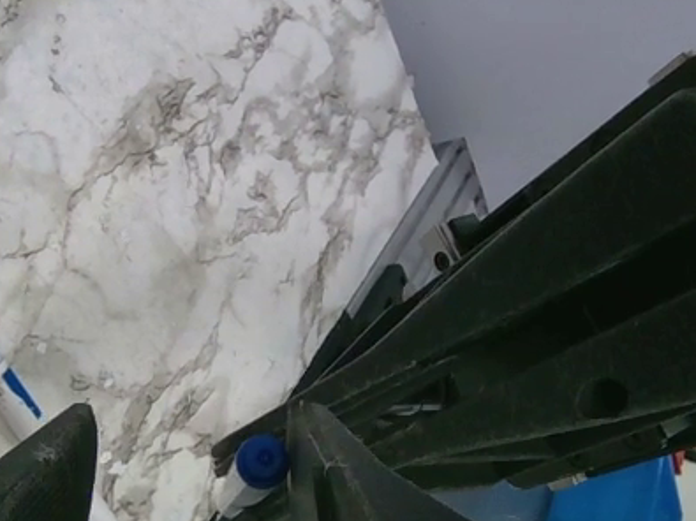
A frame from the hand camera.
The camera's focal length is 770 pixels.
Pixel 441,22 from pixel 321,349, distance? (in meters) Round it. 0.36 meters
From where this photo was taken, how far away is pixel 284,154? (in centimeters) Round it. 54 centimeters
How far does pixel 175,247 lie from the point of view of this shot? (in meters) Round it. 0.43 meters
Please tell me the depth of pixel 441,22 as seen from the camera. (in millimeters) 752 millimeters
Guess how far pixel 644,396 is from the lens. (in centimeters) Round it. 15 centimeters
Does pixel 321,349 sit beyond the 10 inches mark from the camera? yes
